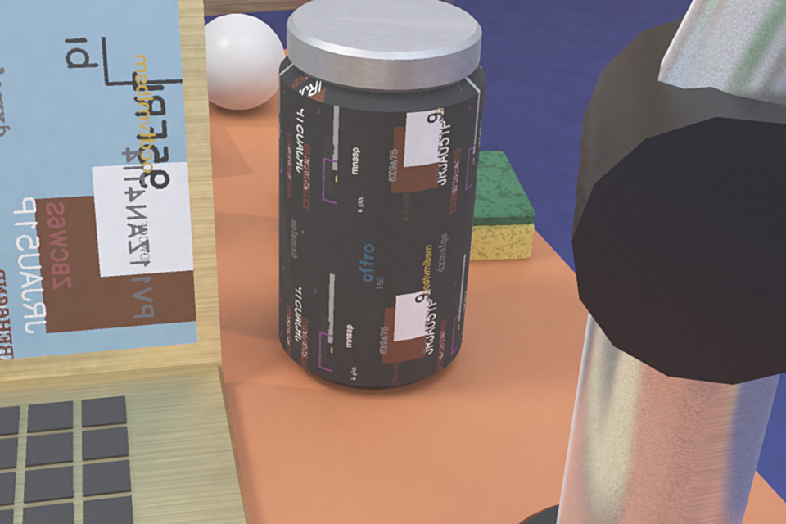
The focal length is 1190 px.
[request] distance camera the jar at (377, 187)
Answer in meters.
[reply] approx. 0.429 m
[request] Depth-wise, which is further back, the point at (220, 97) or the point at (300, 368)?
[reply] the point at (220, 97)
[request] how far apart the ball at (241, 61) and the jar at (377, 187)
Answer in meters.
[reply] approx. 0.285 m
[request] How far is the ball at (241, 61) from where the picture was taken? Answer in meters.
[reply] approx. 0.687 m
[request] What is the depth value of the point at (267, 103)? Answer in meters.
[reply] approx. 0.735 m
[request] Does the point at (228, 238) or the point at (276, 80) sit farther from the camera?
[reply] the point at (276, 80)
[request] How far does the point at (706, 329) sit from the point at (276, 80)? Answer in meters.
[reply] approx. 0.482 m
